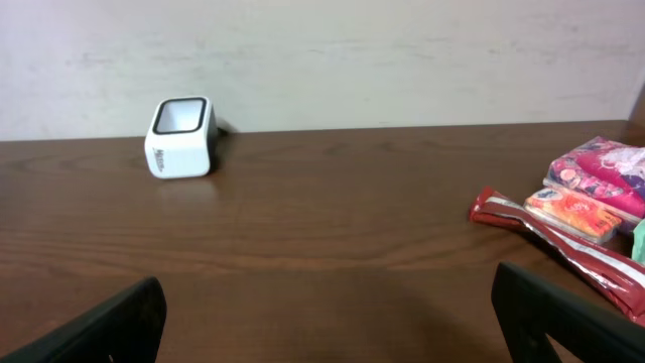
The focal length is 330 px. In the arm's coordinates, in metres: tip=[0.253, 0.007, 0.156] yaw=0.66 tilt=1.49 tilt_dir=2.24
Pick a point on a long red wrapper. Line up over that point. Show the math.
Long red wrapper: at (612, 272)
Where the gripper would land: below the image
Offset right in the image: about 0.241 m
Offset up in the image: about 0.138 m
Image right, in the arm's axes = (cos(yaw), sin(yaw)) = (cos(0.66), sin(0.66)) = (0.790, 0.613)
Image up, in the arm's axes = (-sin(yaw), cos(yaw)) = (-0.613, 0.790)
Move = offset right * image right + offset up * image up = 0.241 * (0.790, 0.613) + 0.138 * (-0.613, 0.790) = (0.106, 0.257) m
New position = tip + move = (0.253, 0.007) + (0.106, 0.257) = (0.359, 0.264) m
Distance to move = sqrt(0.106^2 + 0.257^2) = 0.278 m
Already lined up (within 0.02 m)? 0.278 >= 0.02, so no
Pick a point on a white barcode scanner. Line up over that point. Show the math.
White barcode scanner: at (182, 132)
Where the gripper would land: below the image
Offset right in the image: about -0.203 m
Offset up in the image: about 0.370 m
Image right, in the arm's axes = (cos(yaw), sin(yaw)) = (cos(0.66), sin(0.66)) = (0.790, 0.613)
Image up, in the arm's axes = (-sin(yaw), cos(yaw)) = (-0.613, 0.790)
Move = offset right * image right + offset up * image up = -0.203 * (0.790, 0.613) + 0.370 * (-0.613, 0.790) = (-0.387, 0.168) m
New position = tip + move = (0.253, 0.007) + (-0.387, 0.168) = (-0.134, 0.175) m
Distance to move = sqrt((-0.387)^2 + 0.168^2) = 0.422 m
Already lined up (within 0.02 m)? 0.422 >= 0.02, so no
